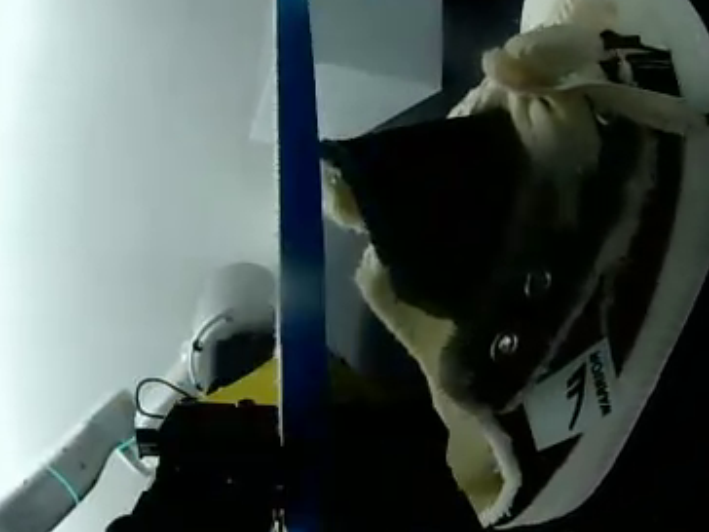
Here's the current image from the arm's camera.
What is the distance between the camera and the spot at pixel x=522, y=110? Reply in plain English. 10.9 cm from the camera.
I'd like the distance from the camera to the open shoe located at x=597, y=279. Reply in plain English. About 10.8 cm.
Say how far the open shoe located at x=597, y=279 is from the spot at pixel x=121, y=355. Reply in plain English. Straight line: 164.2 cm.
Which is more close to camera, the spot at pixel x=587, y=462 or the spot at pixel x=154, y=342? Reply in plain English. The spot at pixel x=587, y=462 is closest.
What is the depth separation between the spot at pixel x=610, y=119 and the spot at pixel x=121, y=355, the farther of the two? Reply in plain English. Roughly 129.1 cm.
